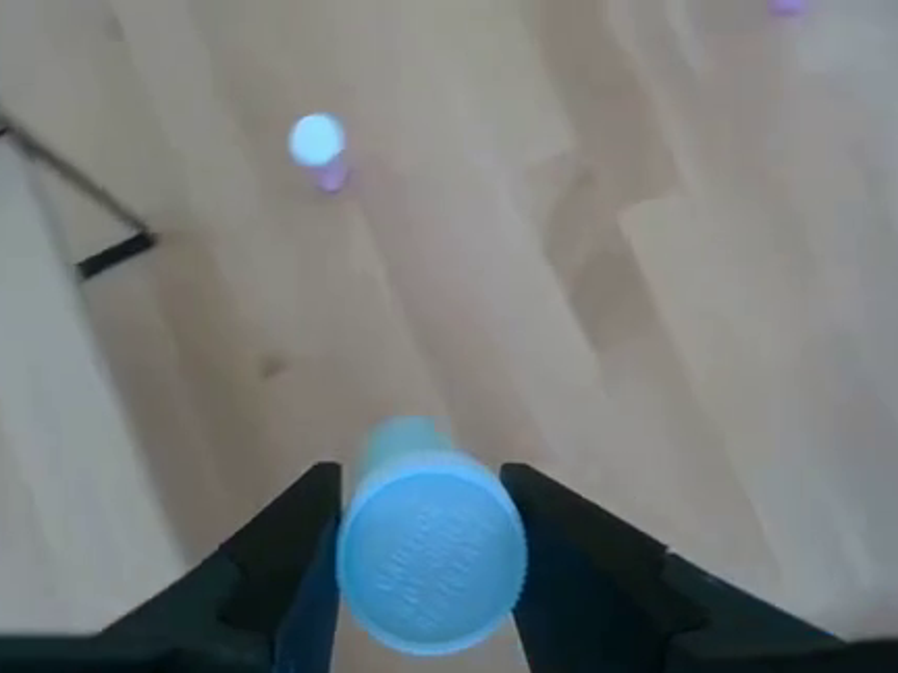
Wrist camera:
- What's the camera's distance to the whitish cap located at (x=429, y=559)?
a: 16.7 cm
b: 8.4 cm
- b: 8.4 cm
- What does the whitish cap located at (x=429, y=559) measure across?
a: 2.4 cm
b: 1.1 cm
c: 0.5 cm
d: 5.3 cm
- a: 2.4 cm
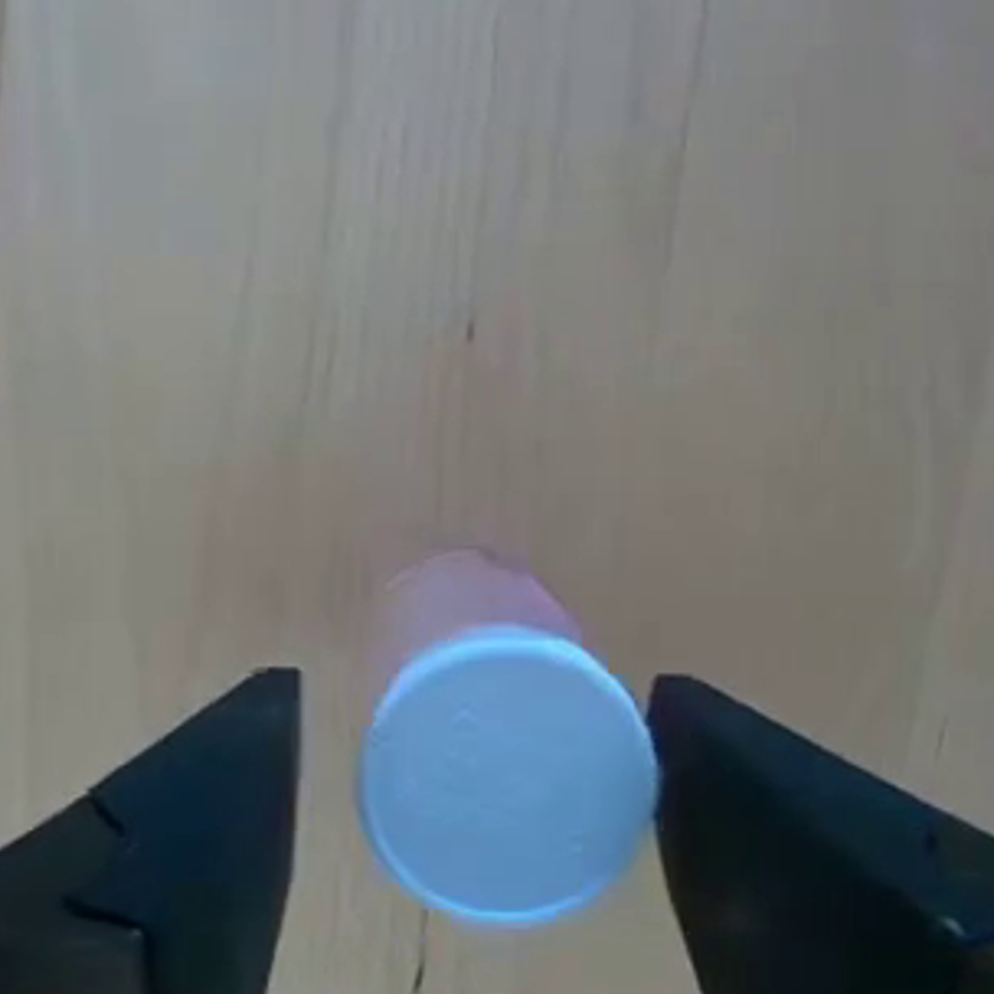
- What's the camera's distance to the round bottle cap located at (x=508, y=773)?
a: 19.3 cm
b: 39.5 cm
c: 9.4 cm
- c: 9.4 cm
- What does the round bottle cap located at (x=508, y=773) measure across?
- 2.7 cm
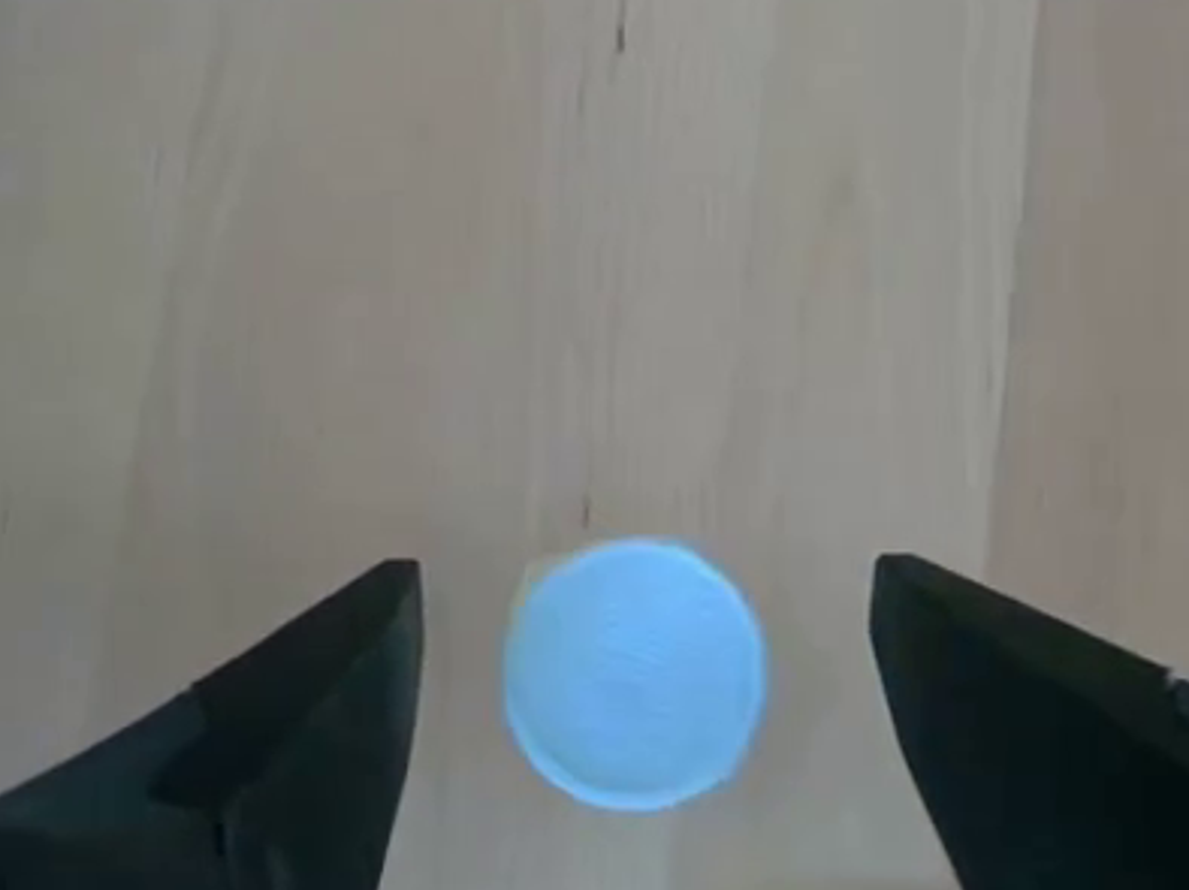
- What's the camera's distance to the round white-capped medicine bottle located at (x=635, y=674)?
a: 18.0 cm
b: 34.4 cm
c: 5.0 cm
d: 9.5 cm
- d: 9.5 cm
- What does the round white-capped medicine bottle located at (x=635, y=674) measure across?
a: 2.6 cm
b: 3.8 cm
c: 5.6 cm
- a: 2.6 cm
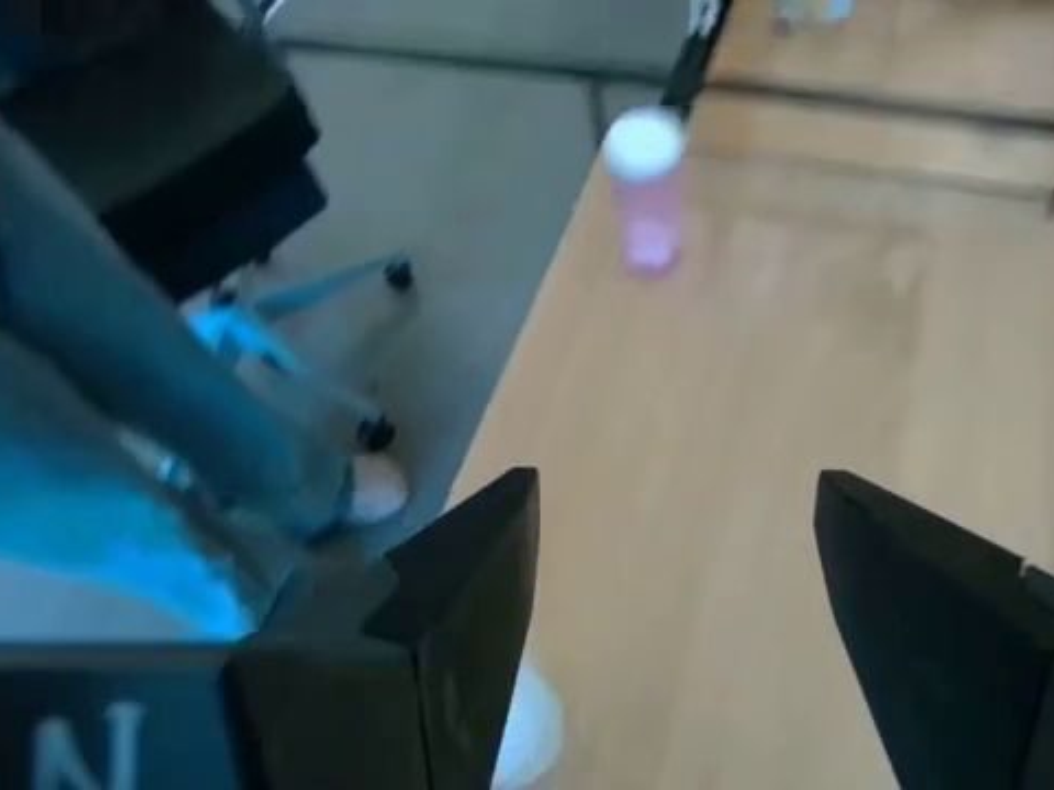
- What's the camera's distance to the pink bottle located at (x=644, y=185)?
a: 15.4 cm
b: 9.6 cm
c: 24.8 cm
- c: 24.8 cm
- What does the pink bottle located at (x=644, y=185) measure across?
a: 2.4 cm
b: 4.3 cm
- a: 2.4 cm
